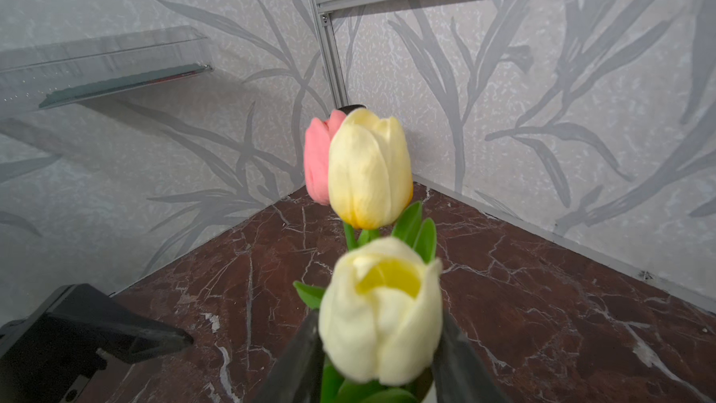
[request] In a camera frame with z pointing forward, is the z-offset from the cream tulip located at (394, 332) to the pink tulip located at (322, 129) negative or positive? Answer in JSON.
[reply] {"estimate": "positive"}
[request] Would the cream tulip located at (394, 332) lead if the cream tulip located at (394, 332) and the pink tulip located at (322, 129) got reeled in toward the camera together? Answer in JSON.
[reply] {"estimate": "yes"}
